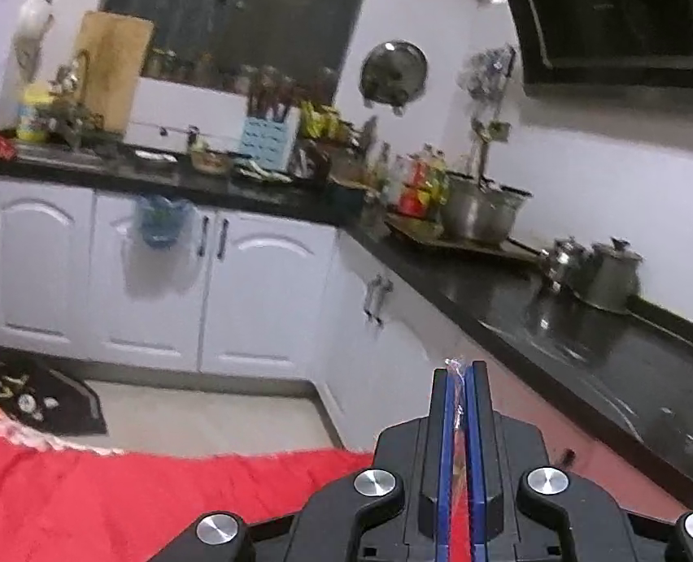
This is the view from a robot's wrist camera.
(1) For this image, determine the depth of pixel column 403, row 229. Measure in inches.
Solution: 53.6 inches
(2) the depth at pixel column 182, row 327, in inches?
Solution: 64.7 inches
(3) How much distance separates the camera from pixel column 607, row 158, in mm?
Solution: 1286 millimetres
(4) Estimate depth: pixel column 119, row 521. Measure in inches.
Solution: 17.5 inches
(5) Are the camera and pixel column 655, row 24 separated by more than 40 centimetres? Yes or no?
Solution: yes
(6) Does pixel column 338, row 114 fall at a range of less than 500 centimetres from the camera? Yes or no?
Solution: yes
